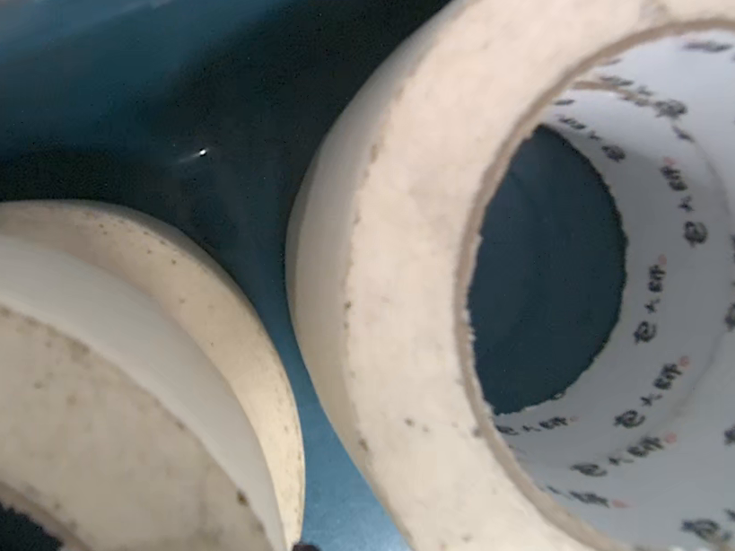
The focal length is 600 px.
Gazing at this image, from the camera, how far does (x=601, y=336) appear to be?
19.2 cm

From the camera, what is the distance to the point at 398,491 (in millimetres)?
96

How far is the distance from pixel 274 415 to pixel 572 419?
0.083 m

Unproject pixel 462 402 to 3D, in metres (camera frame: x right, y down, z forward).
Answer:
(0.013, 0.018, 0.097)

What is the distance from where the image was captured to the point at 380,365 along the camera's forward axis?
93 millimetres

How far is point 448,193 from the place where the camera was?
9.3cm

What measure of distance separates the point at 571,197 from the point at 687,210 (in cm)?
2.8

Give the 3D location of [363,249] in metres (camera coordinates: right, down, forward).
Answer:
(-0.001, -0.004, 0.090)

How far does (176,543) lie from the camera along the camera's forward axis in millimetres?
67

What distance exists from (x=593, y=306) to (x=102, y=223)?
13.8cm

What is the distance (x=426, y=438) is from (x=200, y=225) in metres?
0.085

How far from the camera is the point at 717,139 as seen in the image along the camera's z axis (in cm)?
14.1

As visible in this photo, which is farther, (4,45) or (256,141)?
(256,141)

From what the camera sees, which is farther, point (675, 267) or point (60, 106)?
point (675, 267)

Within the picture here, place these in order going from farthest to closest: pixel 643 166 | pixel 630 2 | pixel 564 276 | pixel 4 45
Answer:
1. pixel 564 276
2. pixel 643 166
3. pixel 630 2
4. pixel 4 45

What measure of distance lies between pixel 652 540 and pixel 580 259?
0.085 meters

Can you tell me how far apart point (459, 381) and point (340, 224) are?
0.028m

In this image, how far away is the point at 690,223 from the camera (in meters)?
0.165

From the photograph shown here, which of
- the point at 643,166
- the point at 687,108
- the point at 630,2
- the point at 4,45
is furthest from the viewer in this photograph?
the point at 643,166

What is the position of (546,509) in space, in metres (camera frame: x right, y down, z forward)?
(0.026, 0.033, 0.104)

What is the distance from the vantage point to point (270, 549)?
0.070 meters

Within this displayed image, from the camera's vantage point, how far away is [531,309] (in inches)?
7.28

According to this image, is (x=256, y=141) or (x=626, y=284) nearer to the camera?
(x=256, y=141)
